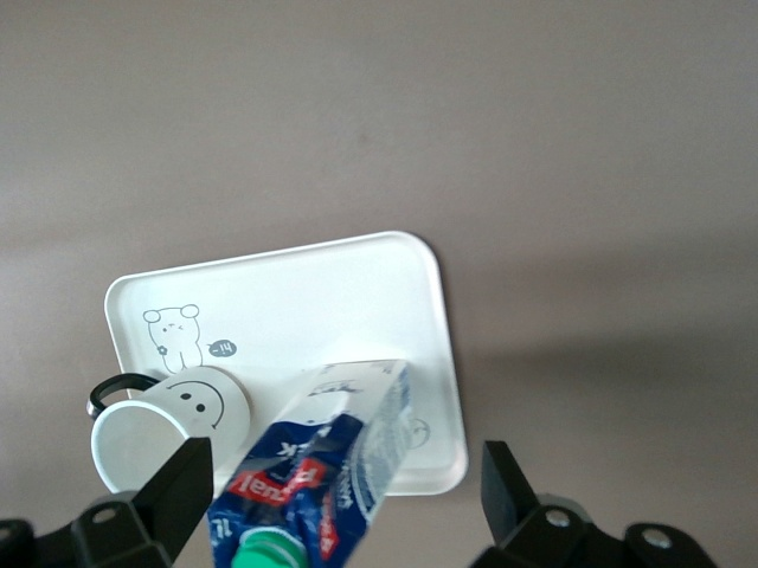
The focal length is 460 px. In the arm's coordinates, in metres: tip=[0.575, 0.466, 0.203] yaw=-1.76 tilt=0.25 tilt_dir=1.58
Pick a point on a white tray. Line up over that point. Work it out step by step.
White tray: pixel (280, 314)
Going straight down, the gripper lands at: (428, 320)
Error right in the picture ≈ -0.126 m
Error up in the picture ≈ -0.001 m
Picture right, in the arm's axes = (cos(yaw), sin(yaw)) = (cos(-1.76), sin(-1.76)) = (-0.188, -0.982)
Picture up, in the arm's axes = (-sin(yaw), cos(yaw)) = (0.982, -0.188)
Move = error right * picture right + error up * picture up = -0.126 * (-0.188, -0.982) + (-0.001) * (0.982, -0.188) = (0.023, 0.124) m
Goal = tip + move = (0.575, 0.466) + (0.023, 0.124) = (0.598, 0.590) m
Length of the move = sqrt(0.023^2 + 0.124^2) = 0.126 m
Lined up before moving (within 0.02 m)? 0.126 >= 0.02, so no
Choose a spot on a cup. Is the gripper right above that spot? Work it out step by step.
Cup: pixel (198, 402)
Going straight down, the gripper lands at: (428, 320)
Error right in the picture ≈ -0.173 m
Error up in the picture ≈ -0.062 m
Picture right, in the arm's axes = (cos(yaw), sin(yaw)) = (cos(-1.76), sin(-1.76)) = (-0.188, -0.982)
Picture up, in the arm's axes = (-sin(yaw), cos(yaw)) = (0.982, -0.188)
Move = error right * picture right + error up * picture up = -0.173 * (-0.188, -0.982) + (-0.062) * (0.982, -0.188) = (-0.028, 0.182) m
Goal = tip + move = (0.575, 0.466) + (-0.028, 0.182) = (0.547, 0.648) m
Length of the move = sqrt((-0.028)^2 + 0.182^2) = 0.184 m
Lined up (within 0.02 m)? 0.184 >= 0.02, so no
